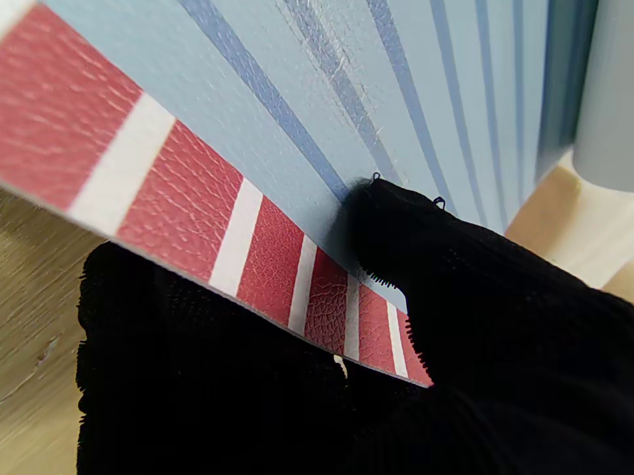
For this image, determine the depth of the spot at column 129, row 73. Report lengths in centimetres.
About 6.6 centimetres
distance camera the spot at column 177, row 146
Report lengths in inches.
About 2.8 inches
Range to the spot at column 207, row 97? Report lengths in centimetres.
About 7.8 centimetres
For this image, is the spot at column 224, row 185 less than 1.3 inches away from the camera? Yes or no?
No
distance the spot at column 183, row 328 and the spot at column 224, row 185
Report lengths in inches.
About 1.2 inches
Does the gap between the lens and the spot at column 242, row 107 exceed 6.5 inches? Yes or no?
No
